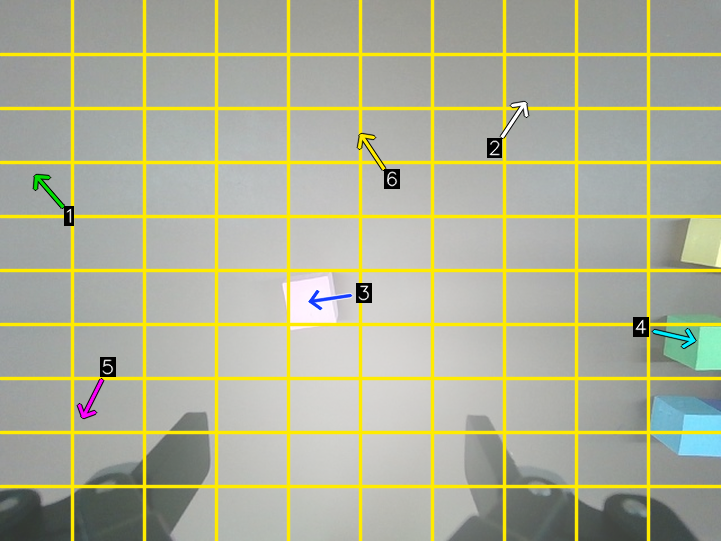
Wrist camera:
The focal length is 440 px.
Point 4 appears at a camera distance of 56.6 cm.
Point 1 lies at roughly 58.2 cm from the camera.
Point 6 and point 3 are 22.9 cm apart.
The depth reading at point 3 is 55.2 cm.
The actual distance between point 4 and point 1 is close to 89.8 cm.
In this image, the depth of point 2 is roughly 57.5 cm.
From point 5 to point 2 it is 76.0 cm.
